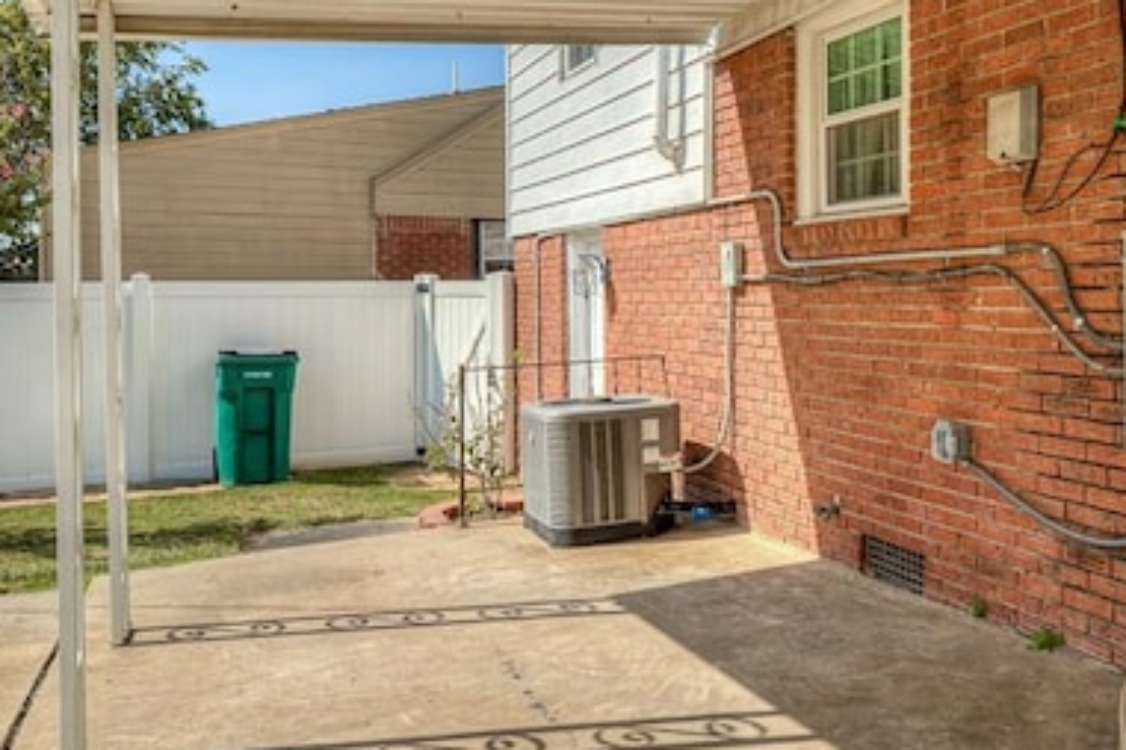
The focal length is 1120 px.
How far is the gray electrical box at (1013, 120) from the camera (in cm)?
423.0
